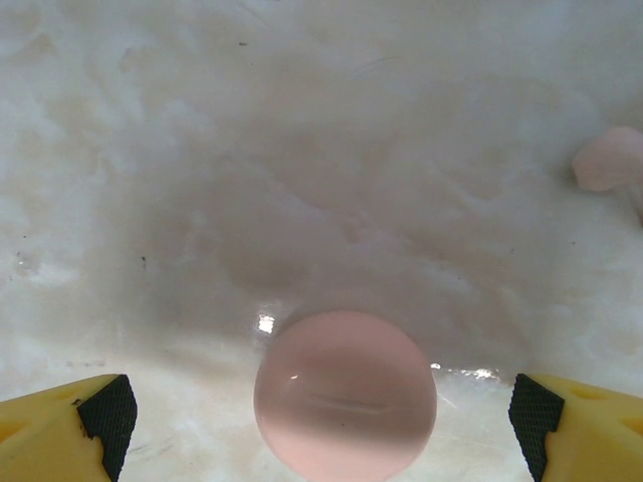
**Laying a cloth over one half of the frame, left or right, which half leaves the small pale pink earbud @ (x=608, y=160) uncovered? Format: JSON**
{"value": "left"}

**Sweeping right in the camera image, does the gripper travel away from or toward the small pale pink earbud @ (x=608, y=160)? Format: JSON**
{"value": "toward"}

